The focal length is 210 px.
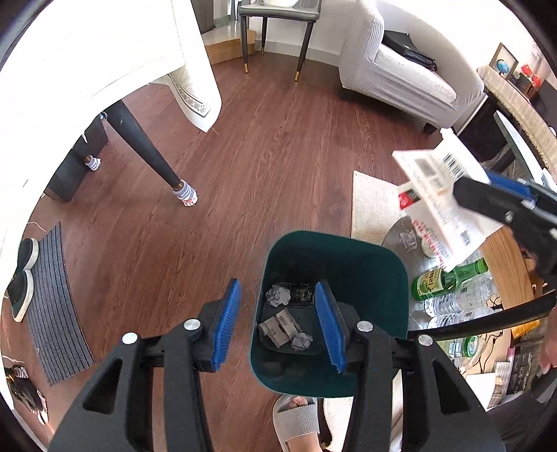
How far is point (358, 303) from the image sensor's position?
41.4 centimetres

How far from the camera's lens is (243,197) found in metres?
0.635

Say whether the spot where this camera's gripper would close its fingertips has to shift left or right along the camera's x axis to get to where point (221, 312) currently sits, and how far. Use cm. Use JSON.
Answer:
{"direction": "left", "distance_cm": 2.4}

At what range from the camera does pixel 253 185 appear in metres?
0.657

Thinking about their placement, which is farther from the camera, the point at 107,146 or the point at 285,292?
the point at 107,146

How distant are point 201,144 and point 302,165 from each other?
378mm

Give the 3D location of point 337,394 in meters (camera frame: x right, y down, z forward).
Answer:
(0.079, 0.212, 0.208)

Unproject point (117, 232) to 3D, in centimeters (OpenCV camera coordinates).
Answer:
(-50.4, 0.5, 54.3)

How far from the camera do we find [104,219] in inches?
21.80

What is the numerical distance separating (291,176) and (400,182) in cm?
45.1

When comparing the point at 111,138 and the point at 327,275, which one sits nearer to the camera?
the point at 327,275

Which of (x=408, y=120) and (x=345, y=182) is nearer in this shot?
(x=345, y=182)

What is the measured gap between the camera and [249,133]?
2.480 feet

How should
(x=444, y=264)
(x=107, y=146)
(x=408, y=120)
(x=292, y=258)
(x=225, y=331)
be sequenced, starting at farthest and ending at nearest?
(x=408, y=120), (x=107, y=146), (x=292, y=258), (x=444, y=264), (x=225, y=331)

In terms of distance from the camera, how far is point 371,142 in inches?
32.22

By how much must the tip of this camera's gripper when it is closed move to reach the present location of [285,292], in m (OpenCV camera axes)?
(0.021, 0.112, 0.362)

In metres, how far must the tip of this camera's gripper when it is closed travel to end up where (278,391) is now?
0.170

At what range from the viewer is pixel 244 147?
2.365 ft

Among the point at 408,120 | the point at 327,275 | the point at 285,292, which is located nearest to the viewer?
the point at 327,275

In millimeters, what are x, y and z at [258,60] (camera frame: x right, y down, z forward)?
(-124, -1135, 1090)

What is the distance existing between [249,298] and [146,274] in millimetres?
300

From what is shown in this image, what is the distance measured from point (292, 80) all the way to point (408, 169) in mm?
1200

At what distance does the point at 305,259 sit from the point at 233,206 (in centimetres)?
32.0

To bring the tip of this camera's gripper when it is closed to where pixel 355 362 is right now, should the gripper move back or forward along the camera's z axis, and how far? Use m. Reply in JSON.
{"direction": "back", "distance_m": 0.070}

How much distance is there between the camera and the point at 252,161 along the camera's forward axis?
69.8 cm

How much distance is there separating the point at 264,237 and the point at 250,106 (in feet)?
2.063

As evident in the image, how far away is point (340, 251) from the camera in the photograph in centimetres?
33.5
